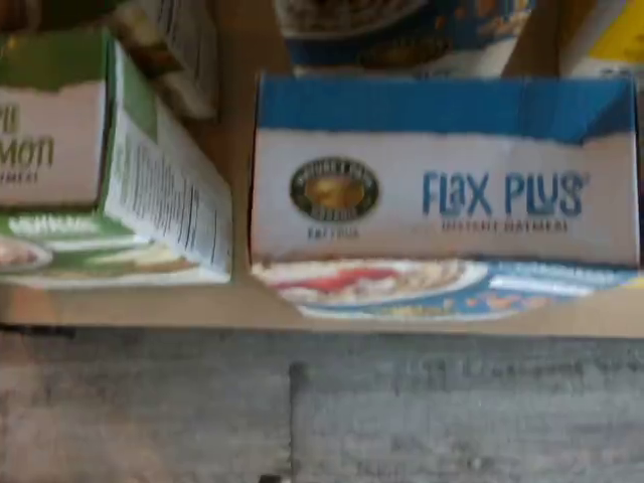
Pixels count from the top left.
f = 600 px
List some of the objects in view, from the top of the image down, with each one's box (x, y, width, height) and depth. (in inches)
1. blue oatmeal box: [274, 0, 261, 76]; 11.8 in
2. green oatmeal box: [0, 0, 218, 119]; 12.5 in
3. green oatmeal box: [0, 29, 231, 260]; 7.9 in
4. blue oatmeal box: [250, 75, 391, 245]; 7.8 in

